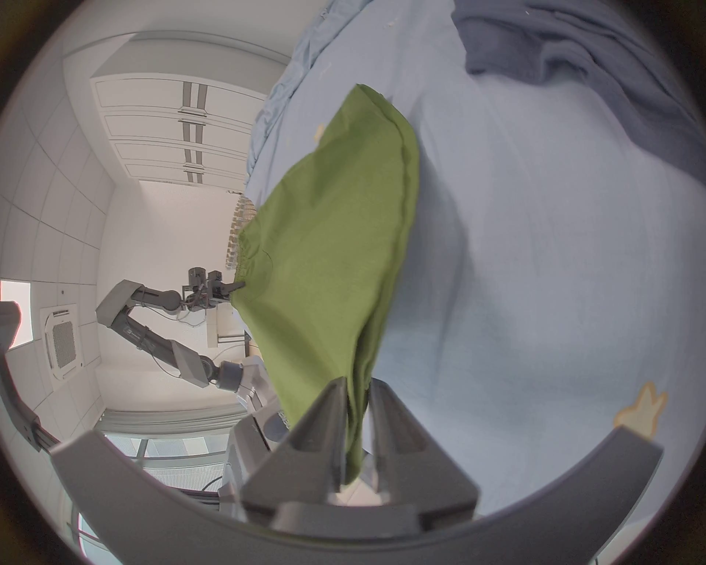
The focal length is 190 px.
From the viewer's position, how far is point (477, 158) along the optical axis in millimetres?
87

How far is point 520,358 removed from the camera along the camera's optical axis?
0.069m

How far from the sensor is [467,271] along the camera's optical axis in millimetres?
95

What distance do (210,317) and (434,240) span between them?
3821mm

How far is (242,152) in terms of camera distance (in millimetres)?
1456

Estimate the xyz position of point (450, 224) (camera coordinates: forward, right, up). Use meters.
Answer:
(0.103, 0.058, 0.035)

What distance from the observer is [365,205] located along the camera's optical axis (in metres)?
0.144

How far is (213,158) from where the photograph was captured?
4.739 feet

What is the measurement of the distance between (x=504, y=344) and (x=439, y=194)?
9.4 centimetres

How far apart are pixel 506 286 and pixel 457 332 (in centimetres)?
3.6

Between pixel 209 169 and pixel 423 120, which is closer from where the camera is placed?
pixel 423 120

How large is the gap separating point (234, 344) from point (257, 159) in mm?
3388

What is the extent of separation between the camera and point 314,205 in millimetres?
204

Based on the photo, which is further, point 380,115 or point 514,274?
point 380,115

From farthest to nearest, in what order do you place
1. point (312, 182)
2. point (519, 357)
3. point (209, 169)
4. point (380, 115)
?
point (209, 169), point (312, 182), point (380, 115), point (519, 357)

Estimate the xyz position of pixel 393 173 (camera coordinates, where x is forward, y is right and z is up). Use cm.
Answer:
(12.6, 3.0, 8.0)

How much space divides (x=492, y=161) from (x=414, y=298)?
0.096 m

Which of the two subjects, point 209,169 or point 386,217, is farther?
point 209,169

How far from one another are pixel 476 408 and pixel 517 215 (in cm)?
10.4

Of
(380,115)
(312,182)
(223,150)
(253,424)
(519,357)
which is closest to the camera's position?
(519,357)

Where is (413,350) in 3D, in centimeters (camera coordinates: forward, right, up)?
(11.9, 4.0, -4.4)

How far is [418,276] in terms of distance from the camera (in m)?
0.120

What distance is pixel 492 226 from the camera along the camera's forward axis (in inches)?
3.30
